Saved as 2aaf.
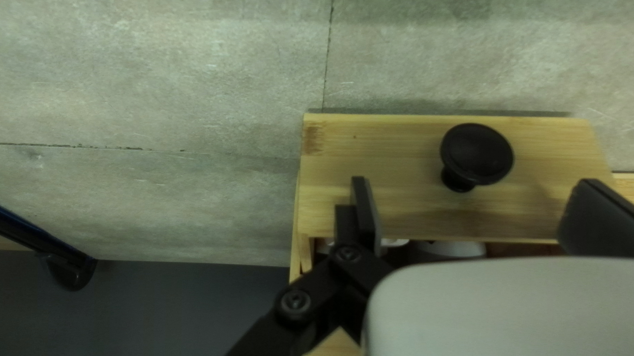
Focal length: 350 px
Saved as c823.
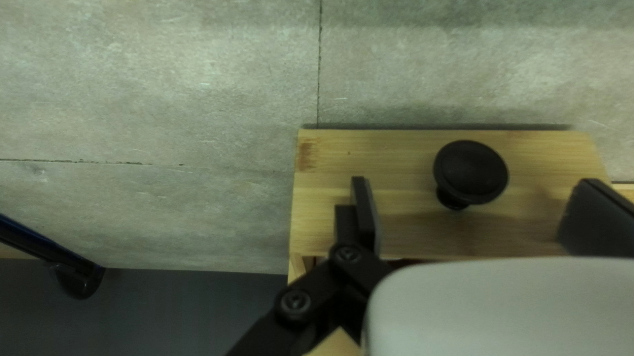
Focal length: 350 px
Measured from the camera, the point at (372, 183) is 180mm away.
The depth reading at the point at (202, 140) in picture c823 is 222mm.
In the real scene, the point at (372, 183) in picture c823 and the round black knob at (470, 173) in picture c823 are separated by 46mm, point to point.
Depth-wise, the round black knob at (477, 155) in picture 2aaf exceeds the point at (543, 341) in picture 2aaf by 98mm.
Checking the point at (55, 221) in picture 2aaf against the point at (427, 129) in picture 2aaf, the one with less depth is the point at (427, 129) in picture 2aaf.
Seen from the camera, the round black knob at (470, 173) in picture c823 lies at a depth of 160mm.
